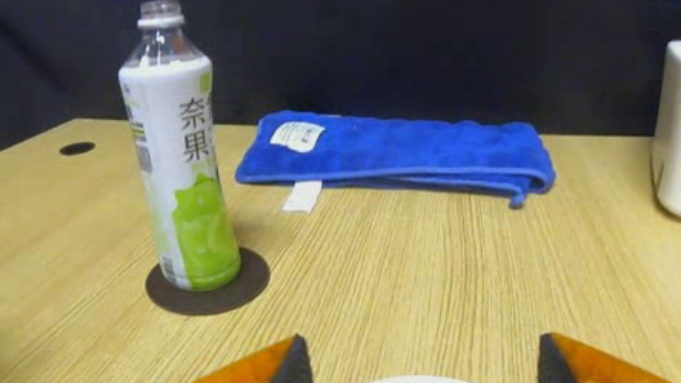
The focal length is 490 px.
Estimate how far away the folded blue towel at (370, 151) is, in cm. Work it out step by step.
True size: about 36.0 cm
Edge pixels: (253, 142), (554, 167)
Size in the image = sqrt((554 - 253)^2 + (167 - 142)^2) = 302 px
Distance = focal length * true size / size in the image = 490 * 36.0 / 302 = 58.4 cm
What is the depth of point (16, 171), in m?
0.514
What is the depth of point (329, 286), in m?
0.338
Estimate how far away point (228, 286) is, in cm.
32.5
